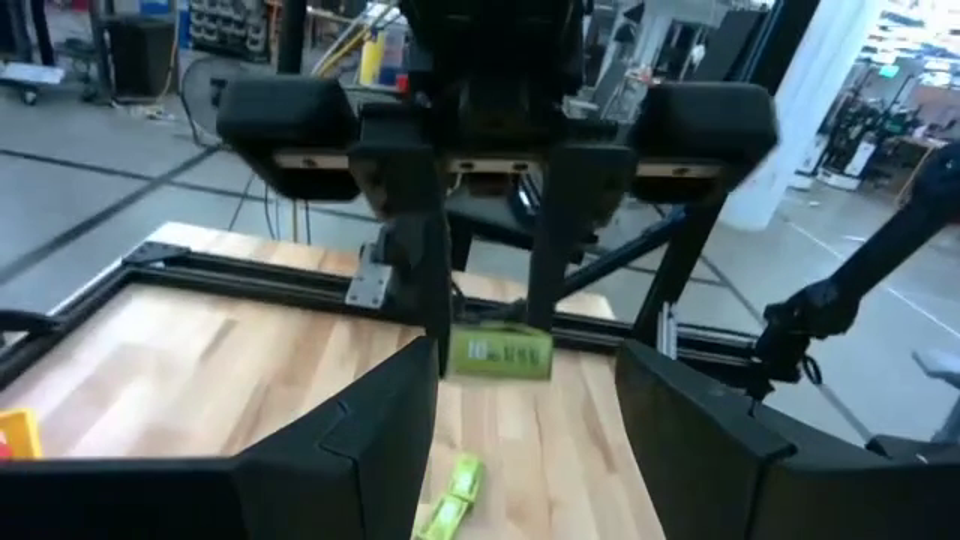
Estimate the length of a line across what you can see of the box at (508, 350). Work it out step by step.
Actual span ≈ 3.0 cm
Edges: (450, 347), (552, 354)
Apparent span = sqrt((552 - 450)^2 + (354 - 347)^2) = 102 px
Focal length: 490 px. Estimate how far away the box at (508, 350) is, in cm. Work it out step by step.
Depth = focal length * actual span / apparent span = 490 * 3.0 / 102 = 14.4 cm
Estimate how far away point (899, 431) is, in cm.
219.7
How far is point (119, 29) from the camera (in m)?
3.461
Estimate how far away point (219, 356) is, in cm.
56.7
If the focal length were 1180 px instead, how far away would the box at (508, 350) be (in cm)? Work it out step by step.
Depth = focal length * actual span / apparent span = 1180 * 3.0 / 102 = 34.7 cm
